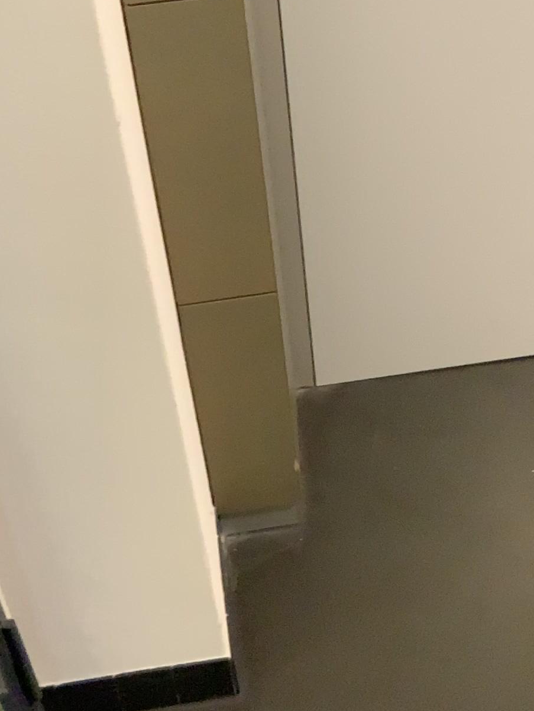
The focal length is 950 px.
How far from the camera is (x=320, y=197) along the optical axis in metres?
2.13

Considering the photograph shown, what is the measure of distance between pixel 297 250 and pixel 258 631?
876mm

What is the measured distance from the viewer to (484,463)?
2.11 metres

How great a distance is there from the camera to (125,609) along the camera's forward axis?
5.09 ft

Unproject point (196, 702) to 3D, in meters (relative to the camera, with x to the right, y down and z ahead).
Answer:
(-0.12, 0.61, 1.65)

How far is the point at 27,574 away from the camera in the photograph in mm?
1488

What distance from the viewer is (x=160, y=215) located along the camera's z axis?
5.19 ft

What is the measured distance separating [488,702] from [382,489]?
22.8 inches

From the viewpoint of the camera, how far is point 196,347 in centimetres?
173

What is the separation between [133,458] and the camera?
1.38m

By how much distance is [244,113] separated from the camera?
151cm

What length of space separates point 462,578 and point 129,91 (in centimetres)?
114

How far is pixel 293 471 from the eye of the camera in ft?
6.56

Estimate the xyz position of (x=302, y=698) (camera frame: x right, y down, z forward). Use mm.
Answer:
(62, 599, 1650)

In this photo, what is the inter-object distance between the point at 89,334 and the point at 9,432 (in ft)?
0.65

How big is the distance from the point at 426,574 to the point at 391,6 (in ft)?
3.74

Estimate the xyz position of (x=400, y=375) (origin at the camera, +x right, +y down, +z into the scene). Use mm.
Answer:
(340, 49, 2407)
